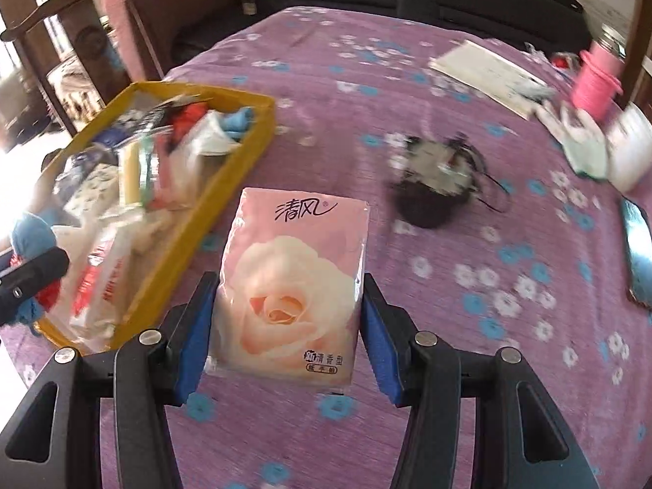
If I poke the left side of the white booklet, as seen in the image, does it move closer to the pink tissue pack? No.
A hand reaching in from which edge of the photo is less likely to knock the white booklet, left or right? Left.
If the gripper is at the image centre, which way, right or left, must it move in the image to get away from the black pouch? Left.
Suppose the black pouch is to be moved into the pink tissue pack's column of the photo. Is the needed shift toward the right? No.
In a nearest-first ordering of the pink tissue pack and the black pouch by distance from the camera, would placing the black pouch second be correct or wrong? Correct.
